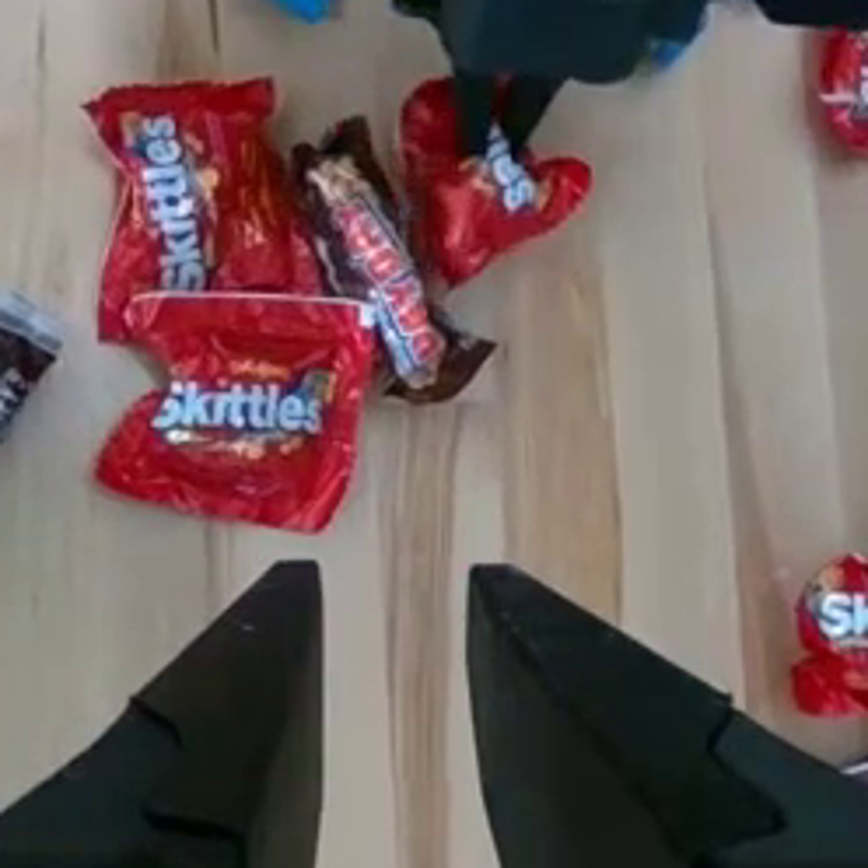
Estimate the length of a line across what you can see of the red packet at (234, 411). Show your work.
Actual size ≈ 6.8 cm
Edge pixels: (216, 514), (256, 294)
Size in the image = √((256 − 216)² + (514 − 294)²) = 224 px
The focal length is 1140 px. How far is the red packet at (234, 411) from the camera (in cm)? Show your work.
Distance = focal length × actual size / size in the image = 1140 × 6.8 / 224 = 34.6 cm
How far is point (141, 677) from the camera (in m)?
0.344
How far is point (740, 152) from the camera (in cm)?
41.0
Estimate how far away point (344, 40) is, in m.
0.375
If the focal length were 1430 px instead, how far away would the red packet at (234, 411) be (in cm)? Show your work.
Distance = focal length × actual size / size in the image = 1430 × 6.8 / 224 = 43.4 cm
